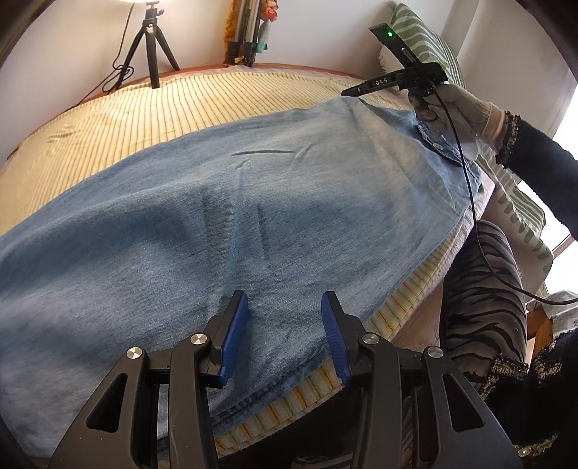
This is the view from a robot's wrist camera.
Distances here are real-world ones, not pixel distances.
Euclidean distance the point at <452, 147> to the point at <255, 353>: 39.9 cm
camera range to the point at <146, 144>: 21.0 cm
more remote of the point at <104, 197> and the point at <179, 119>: the point at <179, 119>
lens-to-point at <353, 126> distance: 26.0 cm
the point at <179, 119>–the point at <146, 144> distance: 6.9 cm
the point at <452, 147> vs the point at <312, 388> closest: the point at <312, 388>
